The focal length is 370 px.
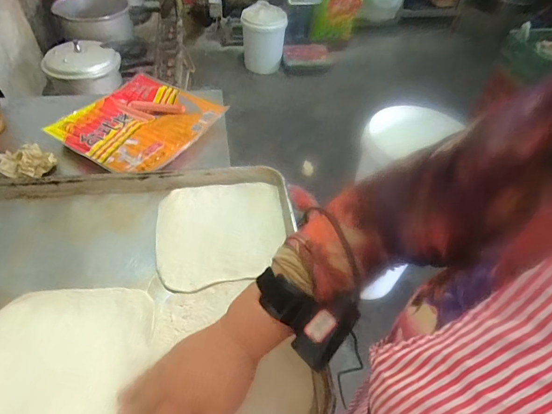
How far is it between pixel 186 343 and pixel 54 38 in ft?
6.522

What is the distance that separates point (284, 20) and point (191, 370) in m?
2.644

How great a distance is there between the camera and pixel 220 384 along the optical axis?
0.334 m

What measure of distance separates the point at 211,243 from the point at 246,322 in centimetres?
20.3

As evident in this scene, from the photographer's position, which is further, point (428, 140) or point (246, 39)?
point (246, 39)

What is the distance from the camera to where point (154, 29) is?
80.01 inches

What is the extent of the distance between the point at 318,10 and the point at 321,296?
106.96 inches

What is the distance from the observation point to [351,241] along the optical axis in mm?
356

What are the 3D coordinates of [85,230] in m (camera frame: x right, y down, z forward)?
(-0.281, 0.035, 0.541)

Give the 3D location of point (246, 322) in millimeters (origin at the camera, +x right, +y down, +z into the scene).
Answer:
(-28, 112, 356)

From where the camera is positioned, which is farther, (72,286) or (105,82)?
(105,82)

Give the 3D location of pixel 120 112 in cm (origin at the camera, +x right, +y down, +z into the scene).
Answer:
(-35.1, -21.4, 82.8)

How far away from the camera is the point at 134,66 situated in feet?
5.164

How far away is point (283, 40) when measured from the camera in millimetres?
2718

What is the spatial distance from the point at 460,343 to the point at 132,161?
25.72 inches

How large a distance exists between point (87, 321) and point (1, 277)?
0.473 ft

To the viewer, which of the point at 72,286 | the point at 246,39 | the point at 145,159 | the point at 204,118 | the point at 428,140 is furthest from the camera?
the point at 246,39

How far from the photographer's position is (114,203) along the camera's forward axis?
0.590 metres

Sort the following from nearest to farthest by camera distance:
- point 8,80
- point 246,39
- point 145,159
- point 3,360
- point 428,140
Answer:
1. point 3,360
2. point 145,159
3. point 428,140
4. point 8,80
5. point 246,39

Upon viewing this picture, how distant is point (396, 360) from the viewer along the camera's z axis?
237 millimetres

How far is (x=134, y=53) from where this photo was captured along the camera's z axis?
164.3 centimetres

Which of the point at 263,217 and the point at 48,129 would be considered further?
the point at 48,129

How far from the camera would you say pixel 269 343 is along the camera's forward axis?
13.94 inches
